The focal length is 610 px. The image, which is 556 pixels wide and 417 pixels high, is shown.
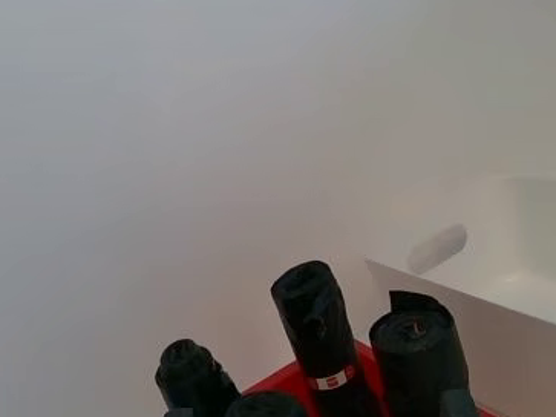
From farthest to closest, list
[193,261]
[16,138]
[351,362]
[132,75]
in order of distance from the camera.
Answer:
[193,261] → [132,75] → [16,138] → [351,362]

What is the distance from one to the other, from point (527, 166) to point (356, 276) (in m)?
0.259

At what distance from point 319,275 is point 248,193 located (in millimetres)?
159

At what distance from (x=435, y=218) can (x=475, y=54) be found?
0.189m

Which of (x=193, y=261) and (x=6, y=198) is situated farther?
(x=193, y=261)

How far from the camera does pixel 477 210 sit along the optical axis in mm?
602

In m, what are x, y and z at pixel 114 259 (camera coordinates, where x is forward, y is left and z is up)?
(0.499, 0.134, -0.042)

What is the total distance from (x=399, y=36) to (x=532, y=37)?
0.608 ft

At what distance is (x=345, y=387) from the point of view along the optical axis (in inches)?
16.42

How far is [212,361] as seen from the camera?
0.369 m

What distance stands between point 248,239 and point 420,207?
0.650 feet

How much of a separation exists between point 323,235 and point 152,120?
0.198 meters

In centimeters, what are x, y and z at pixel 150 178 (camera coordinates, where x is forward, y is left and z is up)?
(50.3, 10.5, 2.4)

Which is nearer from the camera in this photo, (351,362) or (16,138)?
(351,362)

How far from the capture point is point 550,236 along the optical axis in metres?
0.576

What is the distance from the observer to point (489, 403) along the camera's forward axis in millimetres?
449

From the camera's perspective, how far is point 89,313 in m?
0.496

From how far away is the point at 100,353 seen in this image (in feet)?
1.657

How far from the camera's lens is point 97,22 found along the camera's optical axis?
1.530 ft

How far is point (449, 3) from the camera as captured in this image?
0.611 m

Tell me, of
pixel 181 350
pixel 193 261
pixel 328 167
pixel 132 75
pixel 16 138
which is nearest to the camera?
pixel 181 350

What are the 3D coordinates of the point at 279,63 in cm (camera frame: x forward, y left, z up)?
(53.8, -0.2, 12.8)

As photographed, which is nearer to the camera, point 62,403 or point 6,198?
point 6,198
